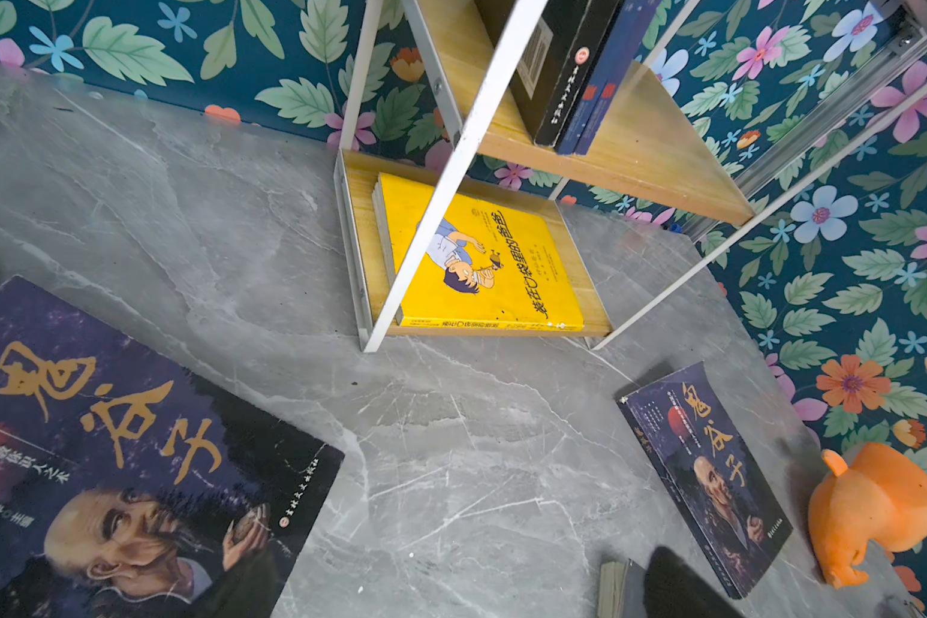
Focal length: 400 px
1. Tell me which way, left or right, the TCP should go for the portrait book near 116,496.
Left
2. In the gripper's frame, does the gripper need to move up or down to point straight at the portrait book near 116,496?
Down
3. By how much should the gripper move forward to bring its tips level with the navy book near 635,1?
14.2 cm
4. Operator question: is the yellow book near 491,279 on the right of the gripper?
Yep
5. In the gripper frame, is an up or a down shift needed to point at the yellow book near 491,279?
Down
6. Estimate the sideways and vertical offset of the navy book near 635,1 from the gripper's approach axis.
Right by 7.4 cm; up by 13.1 cm
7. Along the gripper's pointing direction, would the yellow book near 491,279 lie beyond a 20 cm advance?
Yep
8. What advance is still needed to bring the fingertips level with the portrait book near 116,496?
10.1 cm
